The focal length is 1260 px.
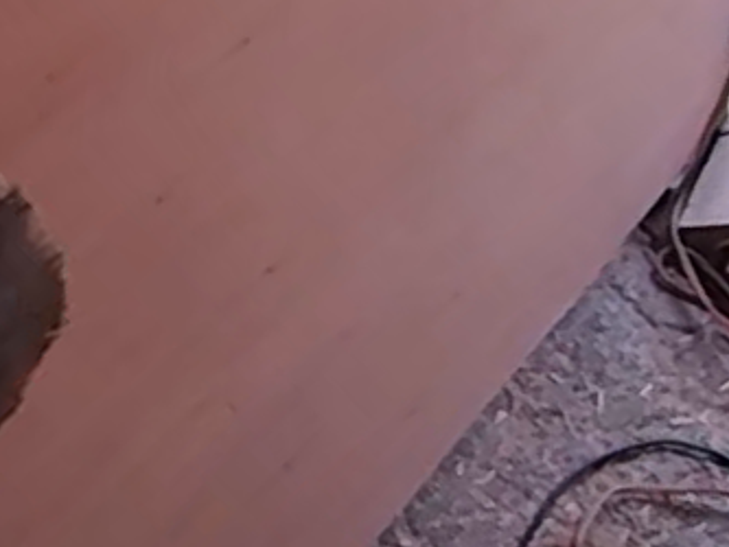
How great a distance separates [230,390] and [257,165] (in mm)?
151

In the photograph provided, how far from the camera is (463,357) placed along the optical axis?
1054mm

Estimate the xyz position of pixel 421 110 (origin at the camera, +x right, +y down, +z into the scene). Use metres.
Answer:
(0.038, -0.108, 0.831)

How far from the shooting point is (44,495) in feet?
2.341

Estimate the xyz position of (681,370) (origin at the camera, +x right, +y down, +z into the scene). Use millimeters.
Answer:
(303, 93, 1192)

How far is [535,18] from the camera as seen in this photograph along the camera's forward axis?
939mm

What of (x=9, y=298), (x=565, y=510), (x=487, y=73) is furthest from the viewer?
(x=565, y=510)

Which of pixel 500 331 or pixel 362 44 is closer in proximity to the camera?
pixel 362 44

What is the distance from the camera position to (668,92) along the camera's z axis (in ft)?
4.140

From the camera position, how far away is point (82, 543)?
29.86 inches

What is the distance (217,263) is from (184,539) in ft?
0.684

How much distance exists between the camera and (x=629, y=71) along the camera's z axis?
1.164 metres

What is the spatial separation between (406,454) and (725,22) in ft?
2.009

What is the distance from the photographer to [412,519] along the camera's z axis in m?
1.077

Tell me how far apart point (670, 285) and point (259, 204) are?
0.629 metres

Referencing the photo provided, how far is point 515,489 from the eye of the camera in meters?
1.106

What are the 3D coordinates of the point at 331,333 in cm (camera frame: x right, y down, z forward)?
(-2.2, 4.0, 84.6)

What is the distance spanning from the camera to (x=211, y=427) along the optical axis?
0.787 metres

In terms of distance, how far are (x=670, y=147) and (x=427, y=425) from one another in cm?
45.8

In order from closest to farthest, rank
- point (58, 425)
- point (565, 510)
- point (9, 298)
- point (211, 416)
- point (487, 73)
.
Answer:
point (9, 298), point (58, 425), point (211, 416), point (487, 73), point (565, 510)

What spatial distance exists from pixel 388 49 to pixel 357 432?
0.301 meters

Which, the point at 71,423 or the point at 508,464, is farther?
the point at 508,464

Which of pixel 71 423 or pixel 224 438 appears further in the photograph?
pixel 224 438
